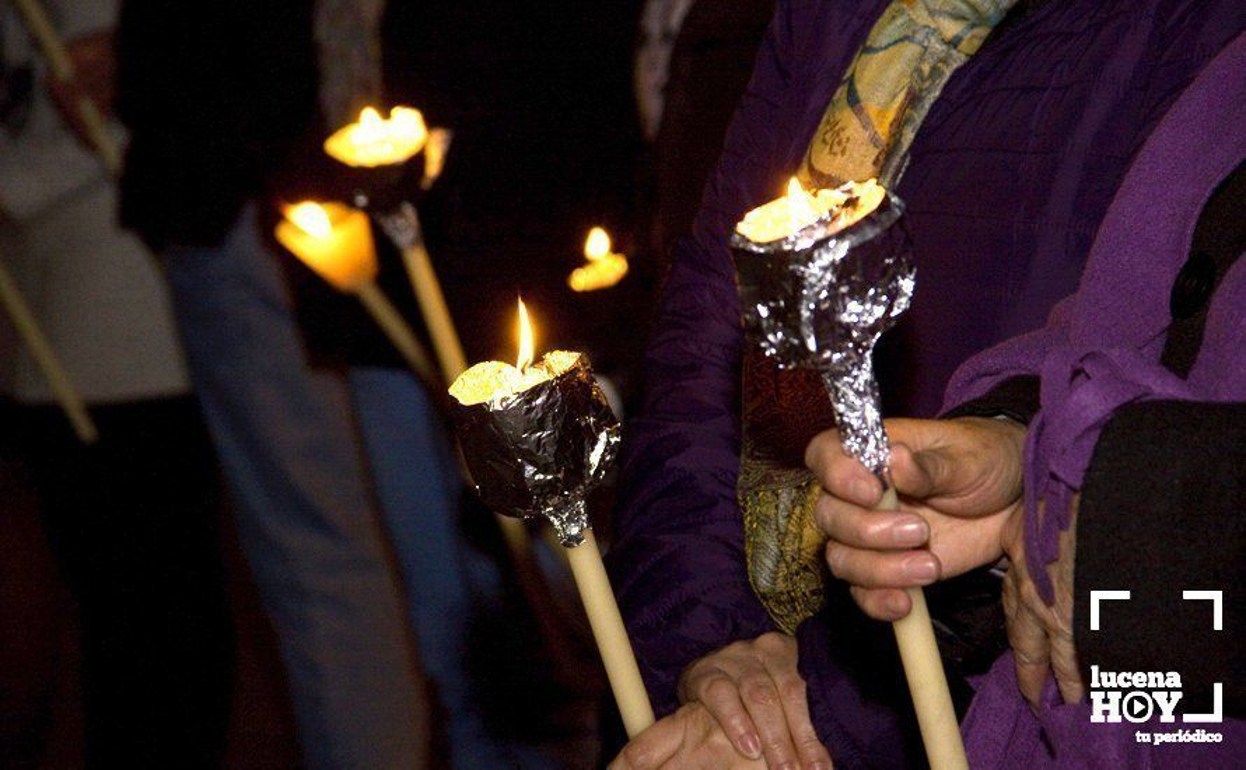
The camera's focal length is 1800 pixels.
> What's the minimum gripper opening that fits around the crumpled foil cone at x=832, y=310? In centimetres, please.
Looks like 7.9 cm.
